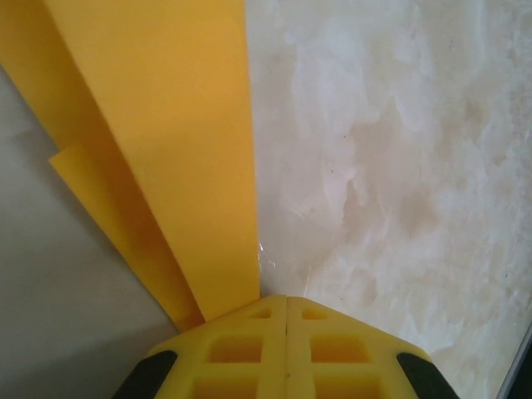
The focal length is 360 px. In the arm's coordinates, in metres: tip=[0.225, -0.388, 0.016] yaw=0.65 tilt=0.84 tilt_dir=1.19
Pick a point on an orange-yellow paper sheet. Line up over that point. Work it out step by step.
Orange-yellow paper sheet: pixel (34, 57)
Where the gripper would land: (277, 310)
Gap right in the image ≈ -0.053 m
Gap up in the image ≈ 0.056 m
Image right, in the arm's axes = (cos(yaw), sin(yaw)) = (cos(0.65), sin(0.65)) = (0.796, 0.605)
Image up, in the arm's axes = (-sin(yaw), cos(yaw)) = (-0.605, 0.796)
Move = gap right × image right + gap up × image up = -0.053 × (0.796, 0.605) + 0.056 × (-0.605, 0.796) = (-0.076, 0.013) m
New position = tip + move = (0.225, -0.388) + (-0.076, 0.013) = (0.149, -0.375) m
Length of the move = √((-0.076)² + 0.013²) = 0.077 m
Already lined up (within 0.02 m)? 0.077 ≥ 0.02, so no
